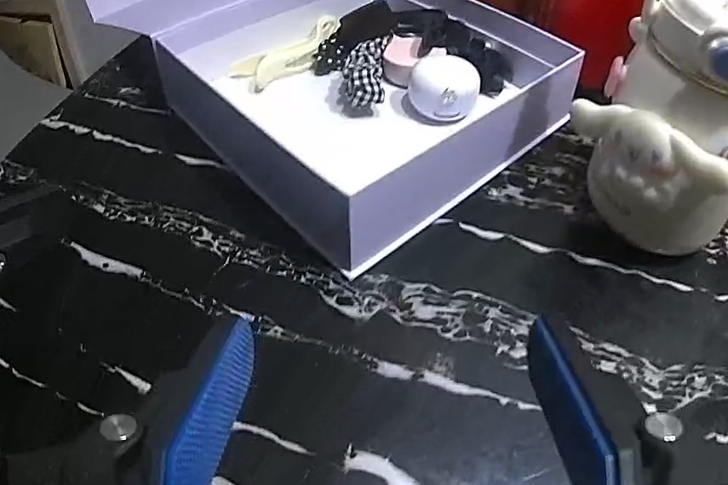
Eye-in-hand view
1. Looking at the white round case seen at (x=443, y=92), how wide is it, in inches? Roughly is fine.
Roughly 2in.
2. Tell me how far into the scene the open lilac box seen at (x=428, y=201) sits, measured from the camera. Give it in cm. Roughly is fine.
Roughly 29cm.
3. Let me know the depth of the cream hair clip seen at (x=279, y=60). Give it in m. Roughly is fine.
Roughly 0.39m.
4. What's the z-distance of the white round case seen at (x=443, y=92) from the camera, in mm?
Roughly 345mm.
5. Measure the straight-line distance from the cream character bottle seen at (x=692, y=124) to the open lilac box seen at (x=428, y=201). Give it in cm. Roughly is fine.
Roughly 15cm.
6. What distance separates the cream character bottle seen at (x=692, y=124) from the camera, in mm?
Roughly 220mm.
